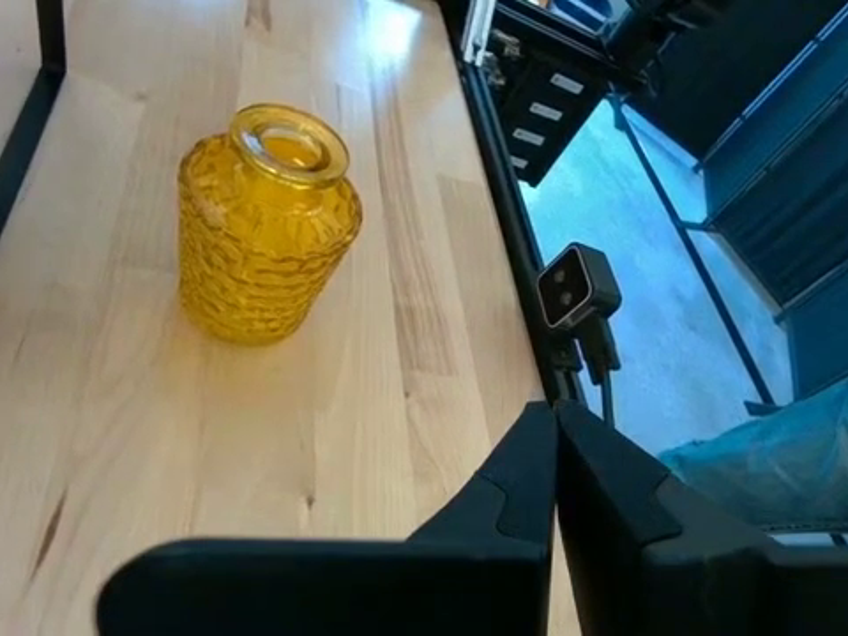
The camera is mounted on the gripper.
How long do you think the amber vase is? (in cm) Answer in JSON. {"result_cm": 10.6}
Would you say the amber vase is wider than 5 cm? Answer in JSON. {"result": true}
